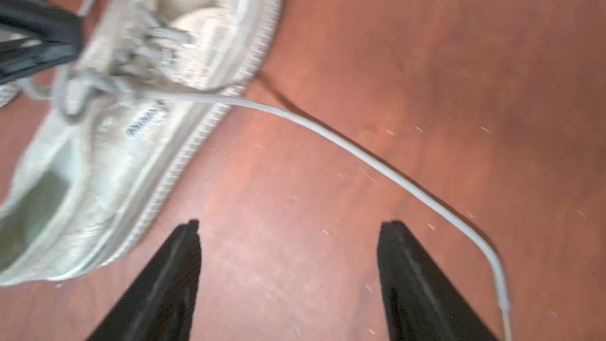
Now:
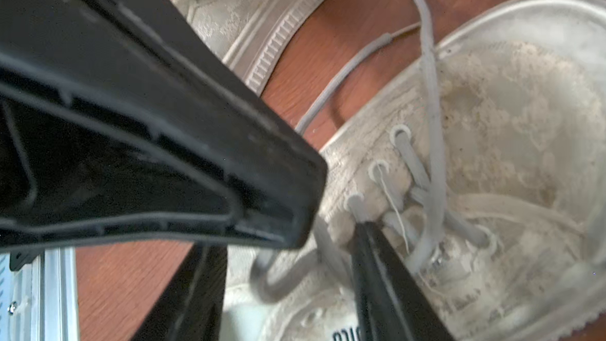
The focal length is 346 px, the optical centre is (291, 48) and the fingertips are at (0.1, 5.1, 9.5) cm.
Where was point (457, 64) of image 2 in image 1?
out of view
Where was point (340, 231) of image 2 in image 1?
[110, 70]
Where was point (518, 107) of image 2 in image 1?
out of view
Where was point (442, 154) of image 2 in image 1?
[161, 3]
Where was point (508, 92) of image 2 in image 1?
out of view
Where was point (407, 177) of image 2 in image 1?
[144, 26]
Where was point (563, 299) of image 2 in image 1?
[231, 46]
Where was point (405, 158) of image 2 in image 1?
[141, 17]
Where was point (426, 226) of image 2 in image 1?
[162, 45]
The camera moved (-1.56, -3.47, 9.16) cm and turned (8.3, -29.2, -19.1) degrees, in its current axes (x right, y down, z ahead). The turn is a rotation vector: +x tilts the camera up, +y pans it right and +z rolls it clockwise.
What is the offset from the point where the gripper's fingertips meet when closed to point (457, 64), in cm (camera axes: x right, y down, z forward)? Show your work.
Match in image 1: out of view, so can't triangulate
Depth ≈ 13.4 cm
Right of the camera = (x - centre x) * depth / focal length = (457 - 291) * 13.4 / 346 = 6.4 cm
Down from the camera = (y - centre y) * depth / focal length = (64 - 48) * 13.4 / 346 = 0.6 cm
Offset = (right, down, depth) - fingertips = (6.4, 0.6, 13.4) - (0.1, 5.1, 9.5) = (6.3, -4.5, 3.9) cm
Between the fingers? no
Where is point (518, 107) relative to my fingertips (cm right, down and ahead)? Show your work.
Match in image 1: out of view, so can't triangulate
Depth ≈ 12.0 cm
Right of the camera = (x - centre x) * depth / focal length = (518 - 291) * 12.0 / 346 = 7.9 cm
Down from the camera = (y - centre y) * depth / focal length = (107 - 48) * 12.0 / 346 = 2.0 cm
Offset = (right, down, depth) - fingertips = (7.9, 2.0, 12.0) - (0.1, 5.1, 9.5) = (7.8, -3.1, 2.5) cm
Between the fingers? no
